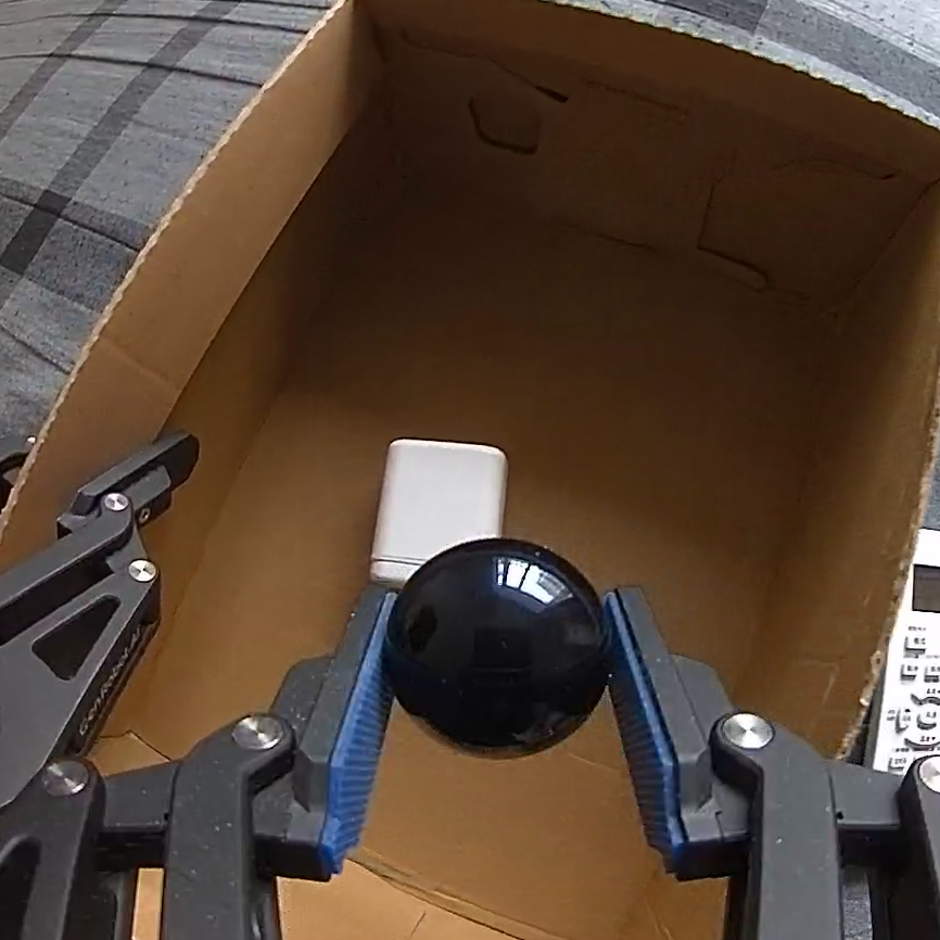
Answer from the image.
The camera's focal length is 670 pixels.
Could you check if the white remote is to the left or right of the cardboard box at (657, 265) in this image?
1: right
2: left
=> 1: right
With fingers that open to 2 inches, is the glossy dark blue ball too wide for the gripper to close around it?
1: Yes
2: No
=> 2: No
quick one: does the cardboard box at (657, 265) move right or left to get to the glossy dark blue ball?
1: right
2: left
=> 2: left
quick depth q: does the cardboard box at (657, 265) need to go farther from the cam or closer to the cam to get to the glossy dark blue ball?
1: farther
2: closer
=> 2: closer
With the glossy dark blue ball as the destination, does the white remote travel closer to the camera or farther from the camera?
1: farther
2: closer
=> 2: closer
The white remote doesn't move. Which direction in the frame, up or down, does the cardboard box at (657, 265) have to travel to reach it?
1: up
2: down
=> 2: down
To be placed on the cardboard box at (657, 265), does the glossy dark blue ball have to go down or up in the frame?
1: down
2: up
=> 2: up
